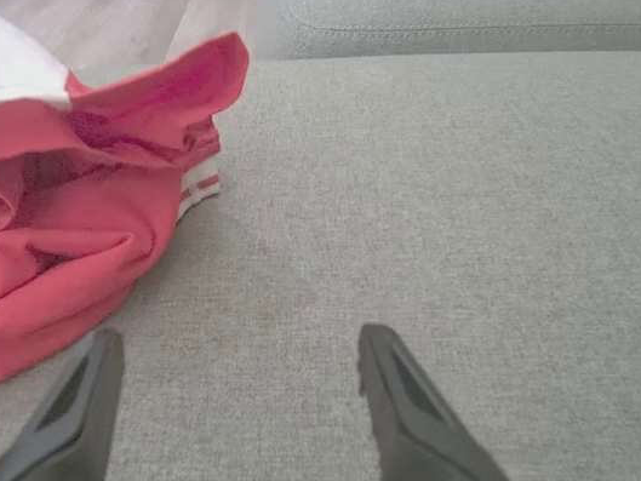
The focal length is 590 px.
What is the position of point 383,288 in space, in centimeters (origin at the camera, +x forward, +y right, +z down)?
(21.6, 2.2, 1.7)

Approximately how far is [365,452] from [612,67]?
1.038 feet

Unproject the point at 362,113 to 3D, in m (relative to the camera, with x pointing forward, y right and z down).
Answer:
(0.328, 0.021, -0.067)

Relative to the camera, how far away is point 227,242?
0.24m

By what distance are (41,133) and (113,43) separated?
148.0 centimetres

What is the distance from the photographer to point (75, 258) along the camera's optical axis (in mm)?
186

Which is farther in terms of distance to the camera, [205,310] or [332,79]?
[332,79]

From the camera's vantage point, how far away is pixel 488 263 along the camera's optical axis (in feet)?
0.75

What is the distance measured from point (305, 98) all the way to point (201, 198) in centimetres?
11.4

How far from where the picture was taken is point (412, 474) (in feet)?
0.26

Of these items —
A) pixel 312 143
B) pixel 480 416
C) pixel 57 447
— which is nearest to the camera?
pixel 57 447

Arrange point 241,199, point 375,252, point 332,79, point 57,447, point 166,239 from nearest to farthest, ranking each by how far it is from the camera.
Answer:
point 57,447 → point 166,239 → point 375,252 → point 241,199 → point 332,79

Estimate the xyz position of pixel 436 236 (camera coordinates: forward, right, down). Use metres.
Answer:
(0.240, 0.044, -0.001)

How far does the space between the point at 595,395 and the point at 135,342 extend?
145 millimetres

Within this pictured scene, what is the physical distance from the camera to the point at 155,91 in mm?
186

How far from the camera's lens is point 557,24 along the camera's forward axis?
0.58m

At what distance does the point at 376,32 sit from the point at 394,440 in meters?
0.54

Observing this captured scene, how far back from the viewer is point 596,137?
11.88 inches

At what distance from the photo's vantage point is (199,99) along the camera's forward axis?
194 millimetres

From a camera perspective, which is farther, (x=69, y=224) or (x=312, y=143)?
(x=312, y=143)

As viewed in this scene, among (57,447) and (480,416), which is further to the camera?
(480,416)

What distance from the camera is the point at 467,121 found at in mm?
318

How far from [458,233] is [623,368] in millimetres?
76
